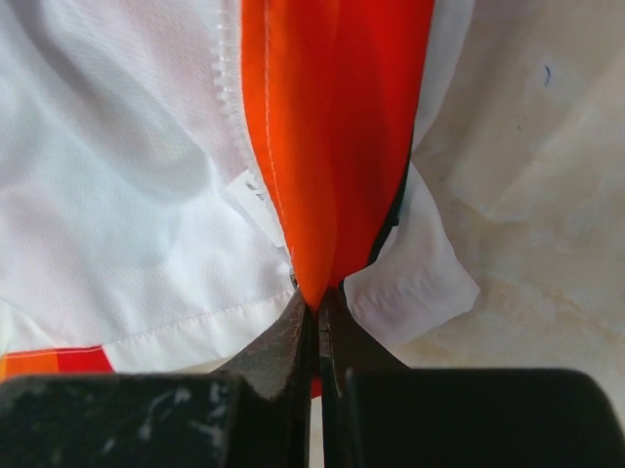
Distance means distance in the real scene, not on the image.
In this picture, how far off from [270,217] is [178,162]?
49 mm

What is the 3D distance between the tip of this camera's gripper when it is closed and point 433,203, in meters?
0.054

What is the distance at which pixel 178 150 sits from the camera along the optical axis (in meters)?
0.172

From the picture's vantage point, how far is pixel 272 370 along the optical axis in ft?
0.251

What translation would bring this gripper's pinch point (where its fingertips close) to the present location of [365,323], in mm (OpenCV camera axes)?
(18, 14, 17)

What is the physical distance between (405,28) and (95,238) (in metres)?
0.169

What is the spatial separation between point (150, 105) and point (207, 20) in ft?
0.167

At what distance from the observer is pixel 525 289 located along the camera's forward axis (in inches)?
6.11

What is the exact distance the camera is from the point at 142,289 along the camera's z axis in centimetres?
20.4

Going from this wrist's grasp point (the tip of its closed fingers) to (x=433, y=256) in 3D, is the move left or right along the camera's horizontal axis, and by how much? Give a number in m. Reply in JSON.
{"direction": "right", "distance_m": 0.042}

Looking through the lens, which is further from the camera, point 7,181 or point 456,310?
point 7,181

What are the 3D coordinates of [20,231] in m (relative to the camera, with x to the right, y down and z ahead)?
(-0.138, -0.001, 0.205)

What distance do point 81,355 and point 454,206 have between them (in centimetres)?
19.1

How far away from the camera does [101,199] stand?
20.1 cm

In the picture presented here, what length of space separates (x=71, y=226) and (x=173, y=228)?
1.95 inches

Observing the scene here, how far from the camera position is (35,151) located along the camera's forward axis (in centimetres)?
18.7

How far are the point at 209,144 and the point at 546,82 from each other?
0.393 ft

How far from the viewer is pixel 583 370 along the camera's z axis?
15.1 cm

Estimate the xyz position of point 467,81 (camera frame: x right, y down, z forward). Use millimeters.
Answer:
(58, -57, 154)

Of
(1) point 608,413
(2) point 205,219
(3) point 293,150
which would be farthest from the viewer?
(2) point 205,219

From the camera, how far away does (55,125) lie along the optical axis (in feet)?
0.571

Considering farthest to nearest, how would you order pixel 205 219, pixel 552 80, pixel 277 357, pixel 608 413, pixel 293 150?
pixel 205 219
pixel 552 80
pixel 293 150
pixel 277 357
pixel 608 413

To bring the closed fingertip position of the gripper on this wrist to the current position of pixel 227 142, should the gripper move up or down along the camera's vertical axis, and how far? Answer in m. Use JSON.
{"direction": "up", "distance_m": 0.053}

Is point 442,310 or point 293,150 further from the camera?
point 442,310

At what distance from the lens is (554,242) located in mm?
149

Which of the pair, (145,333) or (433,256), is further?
(145,333)

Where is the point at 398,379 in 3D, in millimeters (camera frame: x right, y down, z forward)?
(7, 12, 33)
